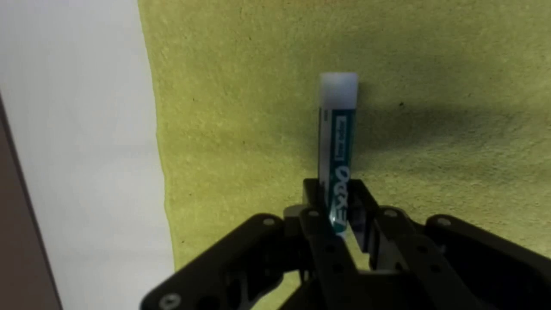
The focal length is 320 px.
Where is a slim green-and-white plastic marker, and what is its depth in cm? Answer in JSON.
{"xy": [339, 83], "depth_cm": 14.9}
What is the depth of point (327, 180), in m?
0.158
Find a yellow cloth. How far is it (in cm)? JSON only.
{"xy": [448, 58], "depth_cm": 17.3}
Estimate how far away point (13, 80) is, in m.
0.217
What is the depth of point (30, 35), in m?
0.205
